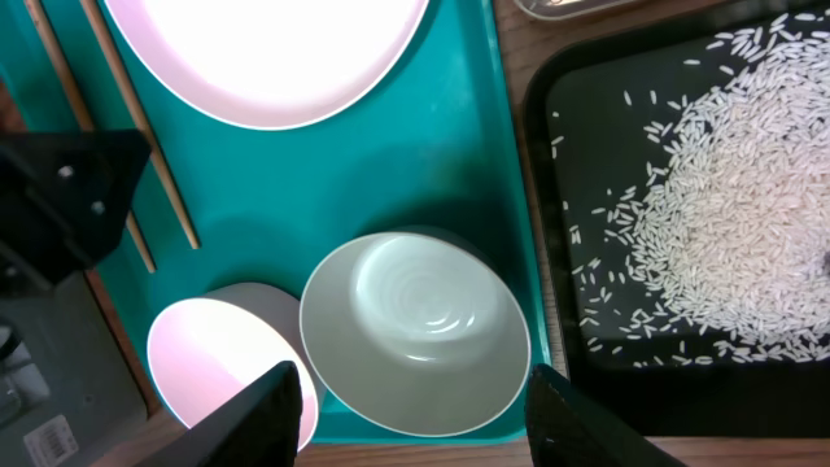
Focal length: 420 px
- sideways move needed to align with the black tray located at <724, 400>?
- 16.9 centimeters to the right.
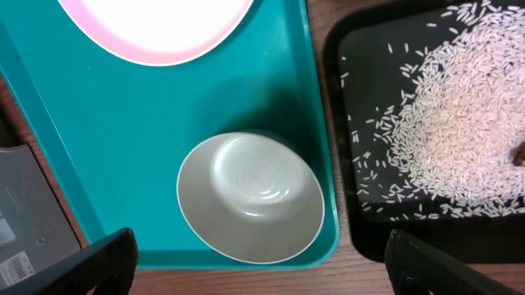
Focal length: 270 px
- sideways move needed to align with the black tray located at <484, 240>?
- 18.8 centimeters to the right.
